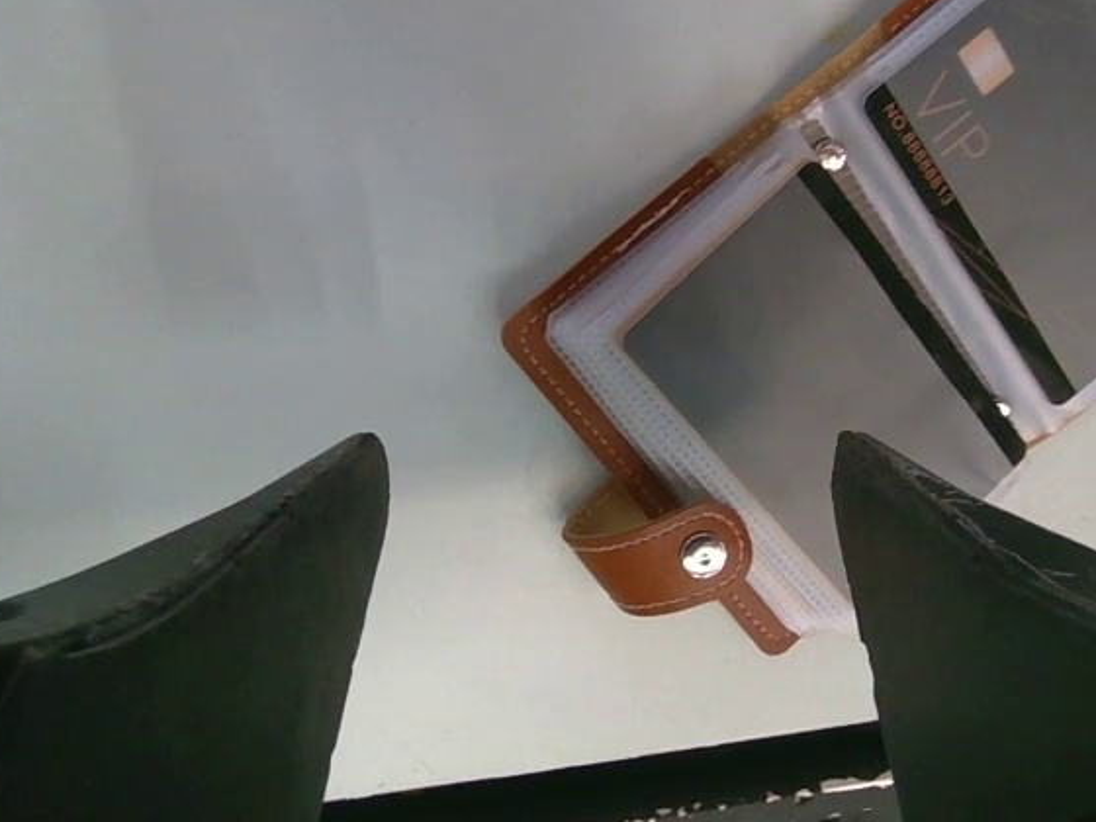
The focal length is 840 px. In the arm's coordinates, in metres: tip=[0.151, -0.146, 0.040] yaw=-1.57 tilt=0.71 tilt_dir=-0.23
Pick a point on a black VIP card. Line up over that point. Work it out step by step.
Black VIP card: at (1055, 157)
Where the gripper would land: (584, 416)
Error right in the picture ≈ 0.101 m
Error up in the picture ≈ 0.053 m
Picture right, in the arm's axes = (cos(yaw), sin(yaw)) = (cos(-1.57), sin(-1.57)) = (0.001, -1.000)
Picture up, in the arm's axes = (-sin(yaw), cos(yaw)) = (1.000, 0.001)
Move = error right * picture right + error up * picture up = 0.101 * (0.001, -1.000) + 0.053 * (1.000, 0.001) = (0.053, -0.101) m
New position = tip + move = (0.151, -0.146) + (0.053, -0.101) = (0.204, -0.247) m
Length of the move = sqrt(0.053^2 + (-0.101)^2) = 0.114 m
Lined up before the move (within 0.02 m)? 0.114 >= 0.02, so no
